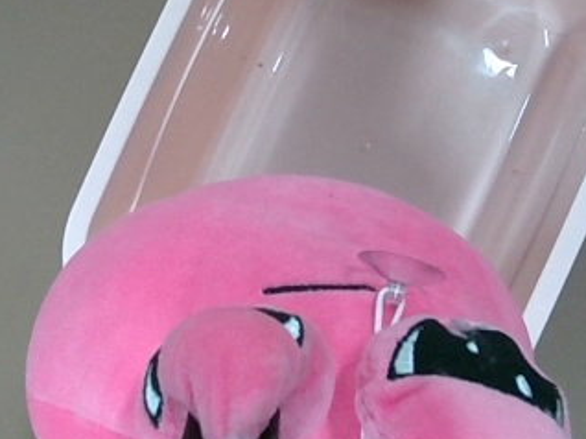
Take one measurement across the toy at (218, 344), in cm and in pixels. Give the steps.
Real size ~ 14.7 cm
Edge pixels: (34, 331), (535, 367)
Size in pixels = sqrt((535 - 34)**2 + (367 - 331)**2) = 502 px
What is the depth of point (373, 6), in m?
0.502
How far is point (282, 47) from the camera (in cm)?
50.5
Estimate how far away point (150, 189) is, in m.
0.435
